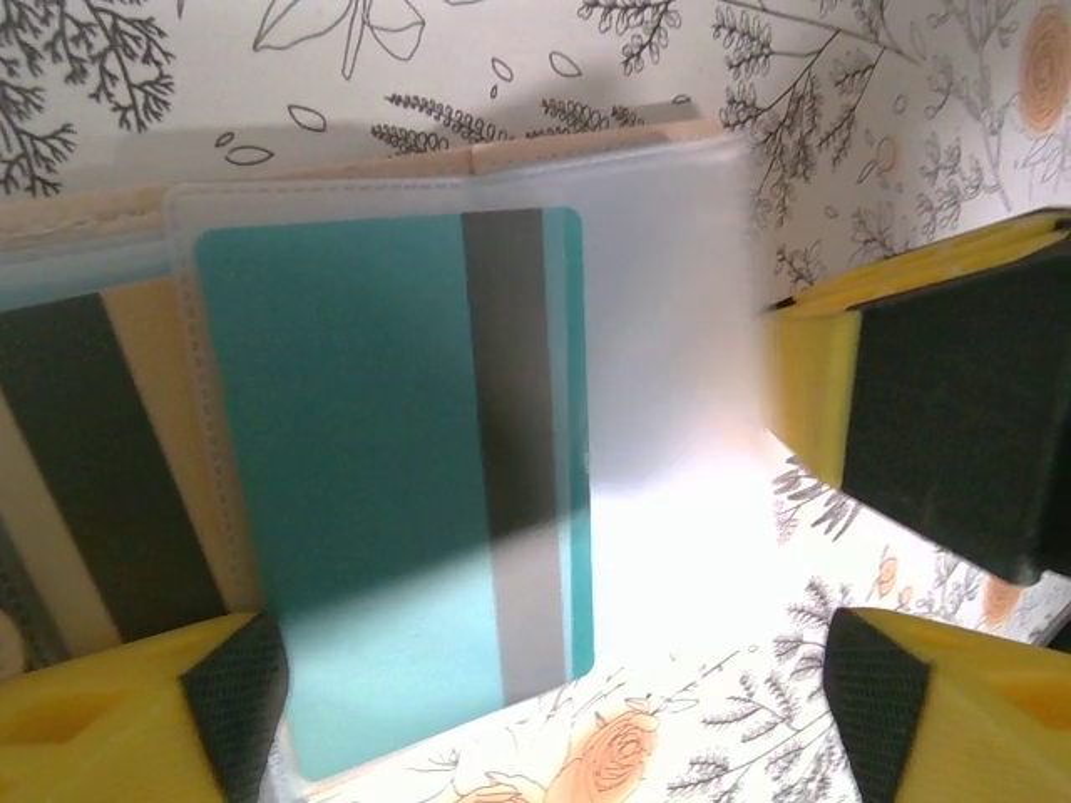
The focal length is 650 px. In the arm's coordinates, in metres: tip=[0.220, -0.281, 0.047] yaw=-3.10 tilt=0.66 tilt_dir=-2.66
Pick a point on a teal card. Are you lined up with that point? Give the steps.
Teal card: pixel (367, 487)
Where the gripper would land if it went straight down: (471, 579)
Offset right in the picture ≈ -0.018 m
Offset up in the picture ≈ 0.021 m
Picture right, in the arm's axes = (cos(yaw), sin(yaw)) = (cos(-3.10), sin(-3.10)) = (-0.999, -0.042)
Picture up, in the arm's axes = (-sin(yaw), cos(yaw)) = (0.042, -0.999)
Move = offset right · picture right + offset up · picture up = -0.018 · (-0.999, -0.042) + 0.021 · (0.042, -0.999) = (0.019, -0.020) m
Target = tip + move = (0.220, -0.281) + (0.019, -0.020) = (0.239, -0.301) m
Length of the move = √(0.019² + (-0.020)²) = 0.028 m
Lined up (within 0.02 m)? 0.028 ≥ 0.02, so no
